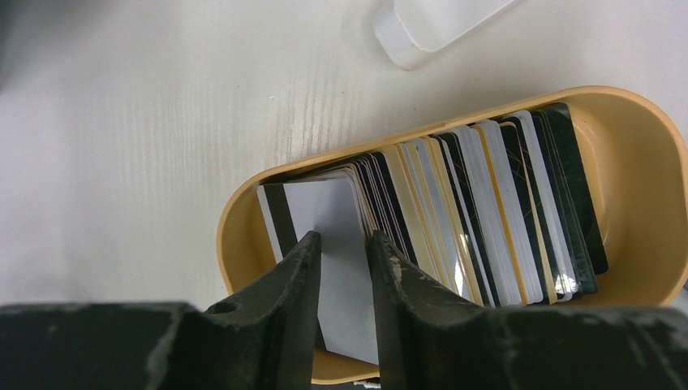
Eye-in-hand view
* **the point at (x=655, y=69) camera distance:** 0.160 m
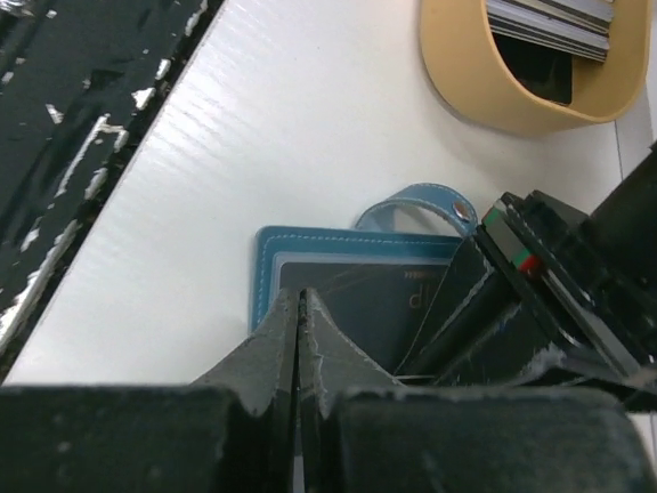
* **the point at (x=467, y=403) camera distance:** 0.033 m
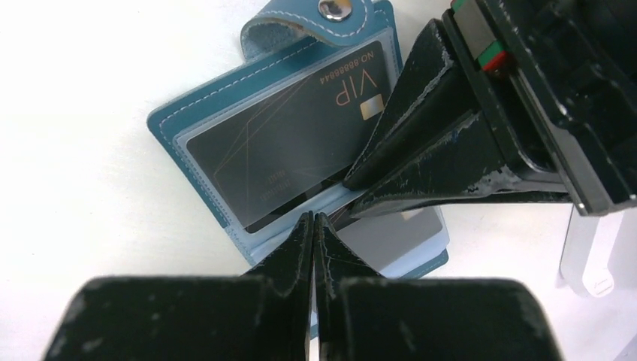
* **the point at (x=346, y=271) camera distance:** 0.082 m
